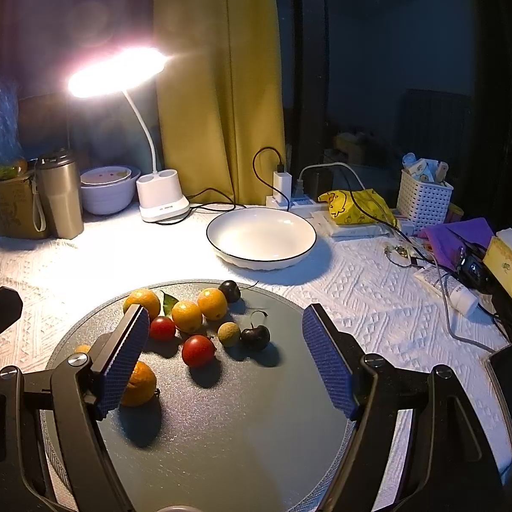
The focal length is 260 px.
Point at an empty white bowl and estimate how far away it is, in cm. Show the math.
Location: (260, 236)
Edge pixels: (207, 236), (316, 240)
Span in the image = √((316 − 207)² + (240 − 236)²) = 109 px
True span ≈ 17.4 cm
Distance = focal length × true span ÷ span in the image = 260 × 17.4 ÷ 109 = 41.5 cm
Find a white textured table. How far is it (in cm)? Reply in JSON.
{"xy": [356, 291], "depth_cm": 32.4}
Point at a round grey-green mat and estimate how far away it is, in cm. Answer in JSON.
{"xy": [229, 440], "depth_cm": 16.6}
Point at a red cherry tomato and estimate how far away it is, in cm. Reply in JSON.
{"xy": [197, 351], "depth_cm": 22.5}
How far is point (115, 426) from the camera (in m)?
0.17
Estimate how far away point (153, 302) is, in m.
0.27
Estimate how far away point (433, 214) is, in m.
0.41
